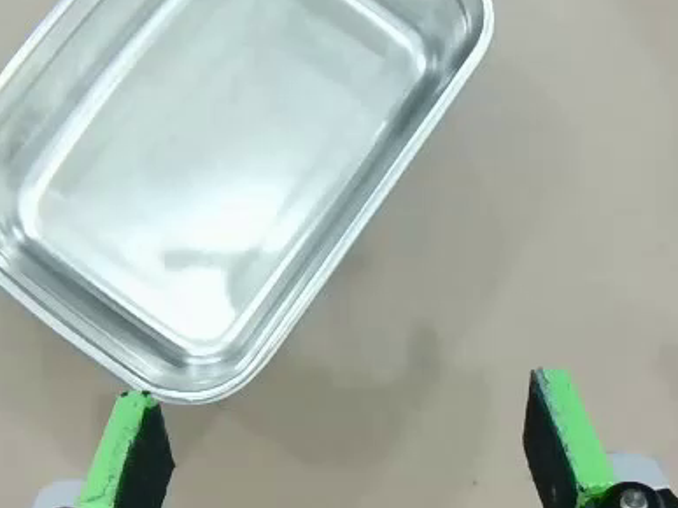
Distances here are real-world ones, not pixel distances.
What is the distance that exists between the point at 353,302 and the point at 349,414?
45 mm

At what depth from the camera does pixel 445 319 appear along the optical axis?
25.5 centimetres

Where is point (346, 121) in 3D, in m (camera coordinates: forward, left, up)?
(0.262, -0.003, 0.055)

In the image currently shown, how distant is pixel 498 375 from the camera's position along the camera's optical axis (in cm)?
25.6

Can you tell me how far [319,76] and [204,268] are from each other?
0.306ft

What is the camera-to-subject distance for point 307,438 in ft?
0.801

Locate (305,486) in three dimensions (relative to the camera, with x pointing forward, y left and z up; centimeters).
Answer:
(24.2, 1.4, -9.2)

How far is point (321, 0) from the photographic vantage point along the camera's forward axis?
0.870ft

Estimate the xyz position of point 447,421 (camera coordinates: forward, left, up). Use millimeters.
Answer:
(251, -44, -69)

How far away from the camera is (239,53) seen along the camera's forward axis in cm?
25.9

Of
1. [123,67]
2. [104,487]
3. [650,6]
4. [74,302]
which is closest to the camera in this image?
[104,487]

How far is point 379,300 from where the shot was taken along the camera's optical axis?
253 millimetres

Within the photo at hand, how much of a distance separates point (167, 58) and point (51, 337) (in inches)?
4.94

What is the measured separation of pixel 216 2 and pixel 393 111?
0.302 ft

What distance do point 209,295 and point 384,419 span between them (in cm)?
8.6

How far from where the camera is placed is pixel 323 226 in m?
0.252

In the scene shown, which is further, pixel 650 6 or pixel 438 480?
pixel 650 6

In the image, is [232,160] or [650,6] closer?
[232,160]

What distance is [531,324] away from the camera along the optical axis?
25.9 cm

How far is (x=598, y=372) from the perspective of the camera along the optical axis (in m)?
0.261

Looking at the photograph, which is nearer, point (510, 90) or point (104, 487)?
point (104, 487)

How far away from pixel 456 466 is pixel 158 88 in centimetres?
20.1

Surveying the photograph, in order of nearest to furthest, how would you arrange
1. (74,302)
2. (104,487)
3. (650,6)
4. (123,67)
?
(104,487) → (74,302) → (123,67) → (650,6)
